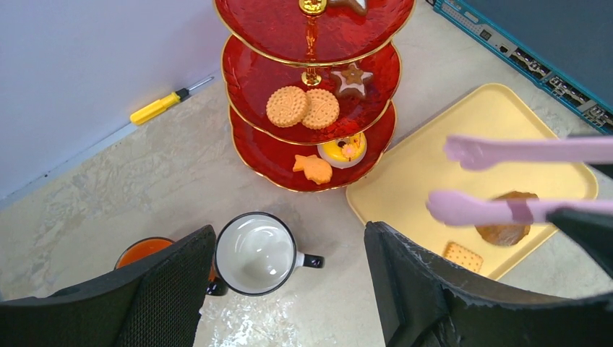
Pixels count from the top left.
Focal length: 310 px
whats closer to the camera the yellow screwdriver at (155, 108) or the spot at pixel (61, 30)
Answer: the spot at pixel (61, 30)
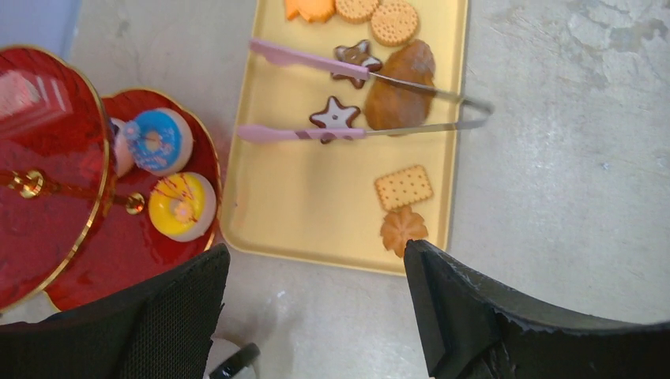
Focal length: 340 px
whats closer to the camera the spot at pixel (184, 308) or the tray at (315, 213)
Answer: the spot at pixel (184, 308)
